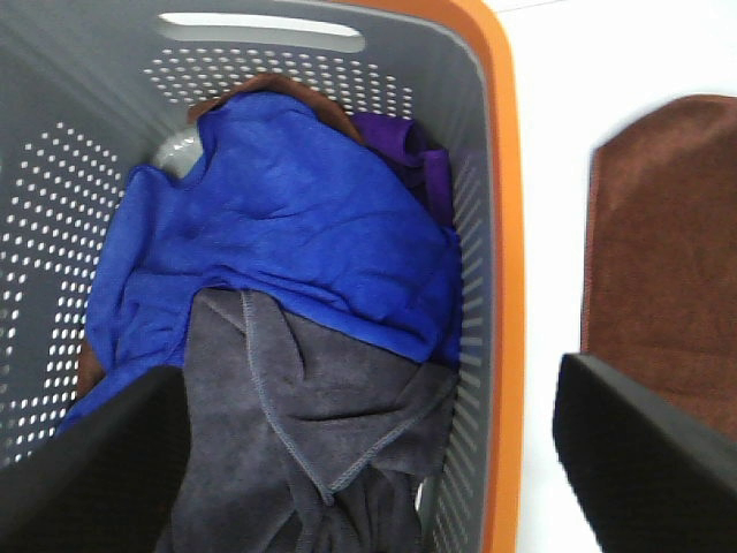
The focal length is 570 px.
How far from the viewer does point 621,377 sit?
10.3 centimetres

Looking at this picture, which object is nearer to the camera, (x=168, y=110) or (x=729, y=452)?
(x=729, y=452)

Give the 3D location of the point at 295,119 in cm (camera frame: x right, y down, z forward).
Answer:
(-4.6, -8.6, 37.1)

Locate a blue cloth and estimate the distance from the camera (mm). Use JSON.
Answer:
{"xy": [276, 219], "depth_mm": 386}

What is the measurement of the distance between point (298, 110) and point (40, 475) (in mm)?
317

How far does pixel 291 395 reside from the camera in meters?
0.363

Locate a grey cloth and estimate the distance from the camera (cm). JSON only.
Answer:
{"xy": [311, 438], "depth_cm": 36.1}

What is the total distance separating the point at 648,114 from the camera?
1.411 ft

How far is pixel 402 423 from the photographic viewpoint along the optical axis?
0.359m

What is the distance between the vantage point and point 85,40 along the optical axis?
1.055 feet

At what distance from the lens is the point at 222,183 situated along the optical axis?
0.408 m

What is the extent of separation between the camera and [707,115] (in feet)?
1.399

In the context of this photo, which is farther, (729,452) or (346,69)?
(346,69)

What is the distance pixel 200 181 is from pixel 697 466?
1.276 feet

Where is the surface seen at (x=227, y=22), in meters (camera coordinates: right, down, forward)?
(-0.079, -0.130, 0.326)

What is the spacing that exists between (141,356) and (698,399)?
1.255ft

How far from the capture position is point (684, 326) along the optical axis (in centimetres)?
41.2

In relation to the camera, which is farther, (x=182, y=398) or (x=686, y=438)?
(x=182, y=398)

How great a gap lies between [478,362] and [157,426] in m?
0.203
